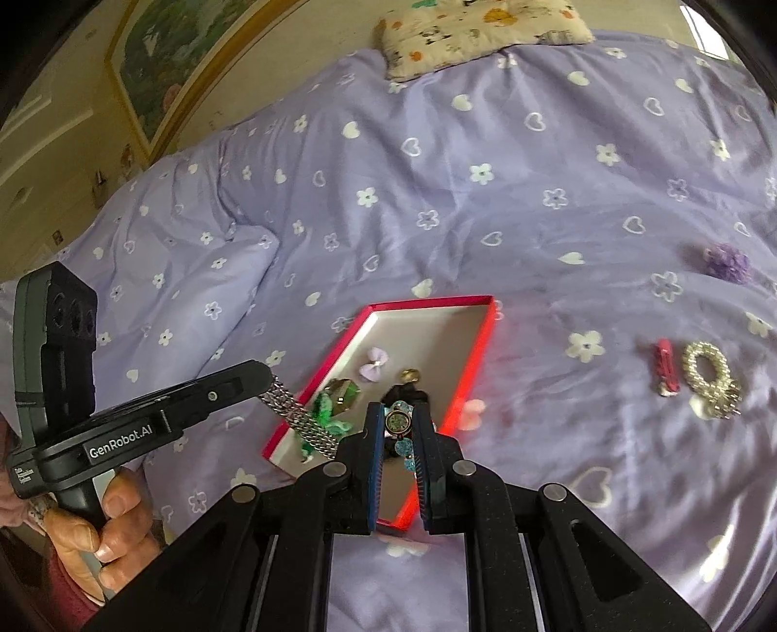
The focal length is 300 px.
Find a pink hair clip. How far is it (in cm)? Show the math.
Location: (370, 372)
Edges: (366, 379), (381, 349)
Apparent size = √((381 − 366)² + (379 − 349)²) = 34 px
Real size ≈ 4.6 cm
Depth = focal length × real size / apparent size = 300 × 4.6 / 34 = 40.6 cm
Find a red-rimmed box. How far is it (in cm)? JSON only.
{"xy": [438, 336], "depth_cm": 38.8}
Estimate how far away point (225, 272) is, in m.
0.669
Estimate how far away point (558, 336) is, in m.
0.294
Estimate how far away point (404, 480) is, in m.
0.253
